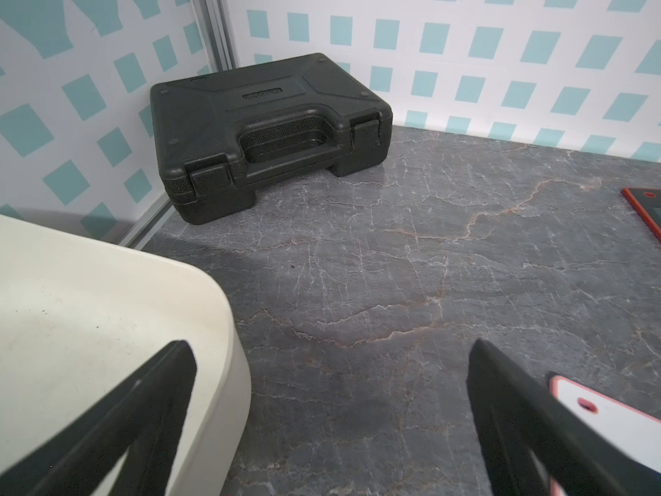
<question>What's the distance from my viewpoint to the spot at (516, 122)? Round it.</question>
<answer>Around 17in.</answer>
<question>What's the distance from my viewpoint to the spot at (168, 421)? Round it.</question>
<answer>Around 3in.</answer>
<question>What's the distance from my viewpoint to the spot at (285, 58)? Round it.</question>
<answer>Around 18in.</answer>
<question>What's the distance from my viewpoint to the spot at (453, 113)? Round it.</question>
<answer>Around 17in.</answer>
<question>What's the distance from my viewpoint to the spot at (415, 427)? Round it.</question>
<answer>Around 7in.</answer>
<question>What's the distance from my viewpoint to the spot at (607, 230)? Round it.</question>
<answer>Around 12in.</answer>
